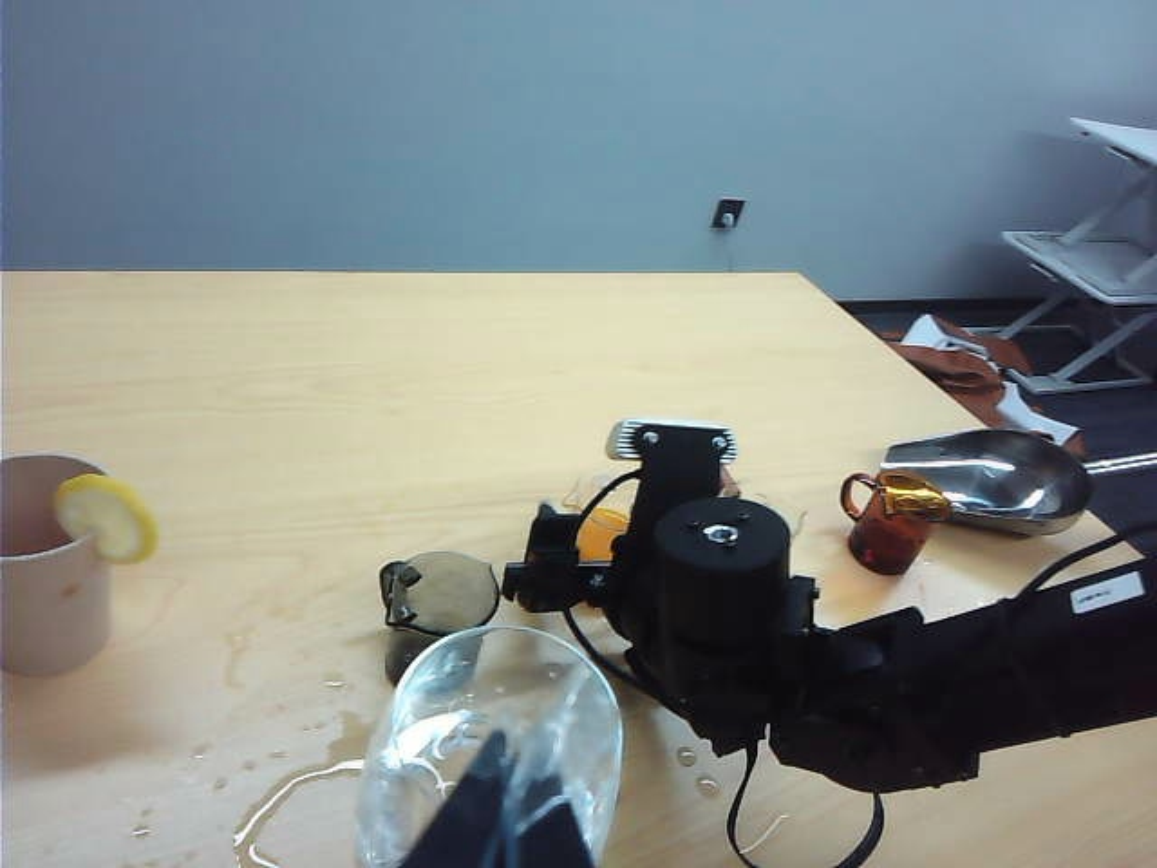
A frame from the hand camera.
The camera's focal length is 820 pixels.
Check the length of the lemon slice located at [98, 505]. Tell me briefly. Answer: About 4.7 centimetres, I think.
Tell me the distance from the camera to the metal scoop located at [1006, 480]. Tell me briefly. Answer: Approximately 73.2 centimetres.
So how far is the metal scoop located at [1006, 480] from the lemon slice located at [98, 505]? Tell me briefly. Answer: approx 69.0 centimetres
